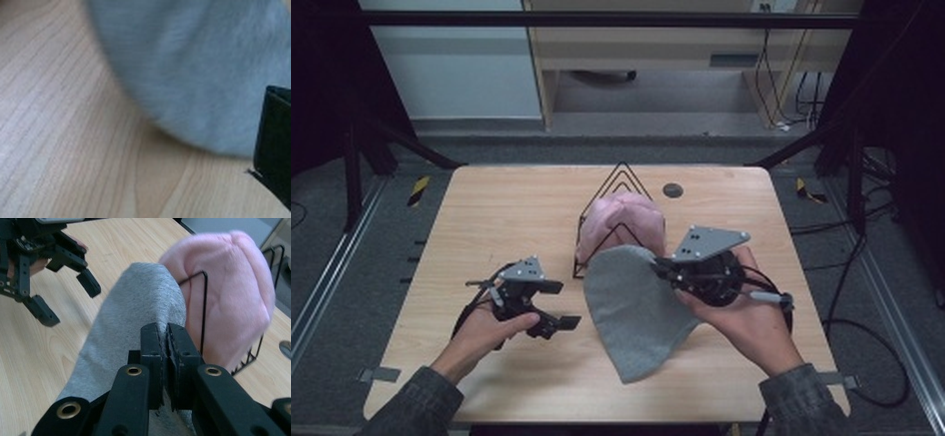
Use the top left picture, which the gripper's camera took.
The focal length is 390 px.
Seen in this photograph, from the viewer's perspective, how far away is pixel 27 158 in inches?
6.61

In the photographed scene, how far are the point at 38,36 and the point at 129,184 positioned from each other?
0.305ft

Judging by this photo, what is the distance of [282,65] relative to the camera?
0.800 feet

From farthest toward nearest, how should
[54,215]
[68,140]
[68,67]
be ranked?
[68,67], [68,140], [54,215]

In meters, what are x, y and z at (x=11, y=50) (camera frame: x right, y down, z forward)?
(-0.070, -0.030, 0.194)

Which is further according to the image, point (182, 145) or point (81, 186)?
point (182, 145)

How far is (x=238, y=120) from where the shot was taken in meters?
0.216

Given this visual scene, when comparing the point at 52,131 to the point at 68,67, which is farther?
the point at 68,67

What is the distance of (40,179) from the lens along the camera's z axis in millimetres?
165

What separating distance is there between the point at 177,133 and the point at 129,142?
0.023 metres

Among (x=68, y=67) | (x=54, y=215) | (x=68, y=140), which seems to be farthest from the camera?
(x=68, y=67)

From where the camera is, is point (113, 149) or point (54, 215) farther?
point (113, 149)

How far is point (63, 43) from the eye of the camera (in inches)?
8.28

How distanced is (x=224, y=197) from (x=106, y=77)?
8.2 centimetres

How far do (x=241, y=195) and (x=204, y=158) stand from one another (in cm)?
2.4

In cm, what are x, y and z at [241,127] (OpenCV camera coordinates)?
(4.8, 0.9, 21.7)

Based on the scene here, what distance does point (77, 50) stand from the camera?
21.2cm

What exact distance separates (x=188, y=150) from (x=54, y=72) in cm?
7.8

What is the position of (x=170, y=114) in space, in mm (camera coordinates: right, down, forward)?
(10, 3, 181)

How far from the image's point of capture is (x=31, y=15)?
212mm

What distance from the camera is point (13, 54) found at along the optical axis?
19.3 centimetres

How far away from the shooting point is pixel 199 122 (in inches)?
7.76

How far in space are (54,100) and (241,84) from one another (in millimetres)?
97
